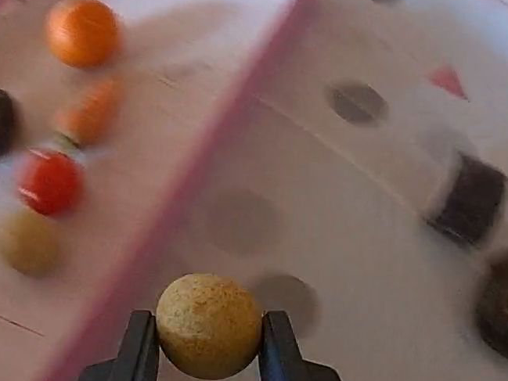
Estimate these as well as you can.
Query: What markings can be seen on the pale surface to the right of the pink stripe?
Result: grey round spots and a reddish triangle
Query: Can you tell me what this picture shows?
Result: A dark gripper holds a round tan item above a pale surface with a pink stripe, with blurry fruit and vegetable shapes on the left and dark objects on the right.
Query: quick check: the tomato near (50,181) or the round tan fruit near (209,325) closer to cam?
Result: round tan fruit
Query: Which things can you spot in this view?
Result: round tan items, orange, carrot, tomato, dark objects, gripper
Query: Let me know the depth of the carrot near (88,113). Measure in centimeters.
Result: 22.1
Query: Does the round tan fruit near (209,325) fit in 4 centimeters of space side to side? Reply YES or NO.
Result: YES
